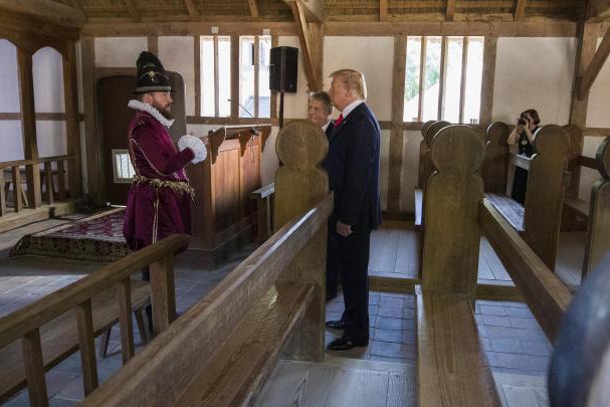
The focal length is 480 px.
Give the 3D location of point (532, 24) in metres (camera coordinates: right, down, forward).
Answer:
(3.07, -2.41, 6.18)

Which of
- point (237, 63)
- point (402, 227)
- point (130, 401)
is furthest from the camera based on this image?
point (237, 63)

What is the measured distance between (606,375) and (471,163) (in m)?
1.91

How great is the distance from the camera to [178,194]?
320cm

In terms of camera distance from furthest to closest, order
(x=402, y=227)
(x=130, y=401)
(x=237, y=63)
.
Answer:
1. (x=237, y=63)
2. (x=402, y=227)
3. (x=130, y=401)

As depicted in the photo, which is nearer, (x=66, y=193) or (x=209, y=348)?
(x=209, y=348)

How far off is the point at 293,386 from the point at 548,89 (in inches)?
228

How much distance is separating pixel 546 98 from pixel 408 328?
15.2 feet

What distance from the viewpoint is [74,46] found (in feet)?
24.8

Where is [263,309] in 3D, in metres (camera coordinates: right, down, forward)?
(-0.18, 0.46, 2.10)

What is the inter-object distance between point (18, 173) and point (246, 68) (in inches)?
133

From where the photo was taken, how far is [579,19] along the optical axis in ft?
19.7

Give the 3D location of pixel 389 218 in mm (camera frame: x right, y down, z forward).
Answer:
(1198, 207, 6645)

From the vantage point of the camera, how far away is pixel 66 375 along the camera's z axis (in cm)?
278

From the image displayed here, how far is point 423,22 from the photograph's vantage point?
21.1ft

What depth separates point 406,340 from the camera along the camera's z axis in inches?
121

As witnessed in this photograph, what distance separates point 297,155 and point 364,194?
64 centimetres

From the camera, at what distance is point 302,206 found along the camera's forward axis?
2.29 meters

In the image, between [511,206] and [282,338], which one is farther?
[511,206]

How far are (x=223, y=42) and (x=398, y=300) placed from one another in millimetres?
5096

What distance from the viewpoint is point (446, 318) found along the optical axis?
2061mm

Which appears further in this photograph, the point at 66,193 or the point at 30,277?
the point at 66,193

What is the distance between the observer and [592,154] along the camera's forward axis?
252 inches
